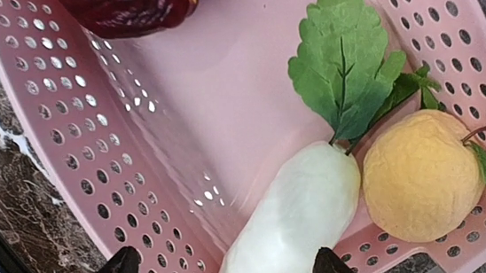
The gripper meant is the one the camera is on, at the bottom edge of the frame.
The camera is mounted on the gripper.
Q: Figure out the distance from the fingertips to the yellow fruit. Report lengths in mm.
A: Roughly 105 millimeters
